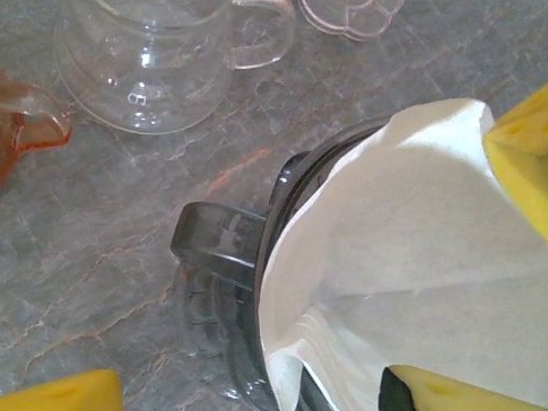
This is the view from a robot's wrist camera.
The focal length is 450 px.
Input: How much distance lies between the surface at (26, 377) and the surface at (280, 15), point to point in centimeters? Return JSON.
Output: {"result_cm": 28.9}
Input: Distance of the surface at (338, 110) from the lens in centimeters? Return JSON.
Output: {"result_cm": 33.2}
Input: What's the 3D distance the surface at (85, 405) to the surface at (27, 134) in centimeters? Return JSON.
Output: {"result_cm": 19.5}
Input: Is the camera closer to the surface at (27, 134) than to the surface at (85, 405)? Return JSON.
Output: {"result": false}
Input: If you measured from the camera, would the surface at (280, 15) or the surface at (26, 377) be closer? Return JSON.
Output: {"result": "surface at (26, 377)"}
